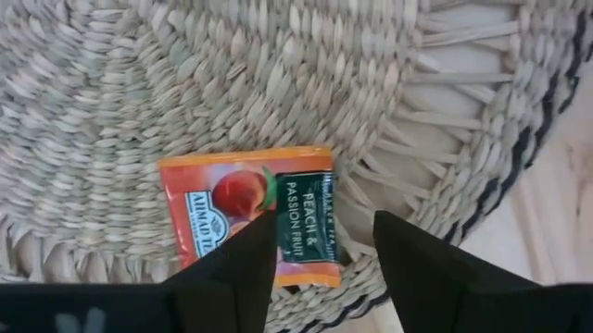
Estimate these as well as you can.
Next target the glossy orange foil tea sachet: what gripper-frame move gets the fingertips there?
1.6in left, 0.2in up and 0.6in forward from the fingertips.
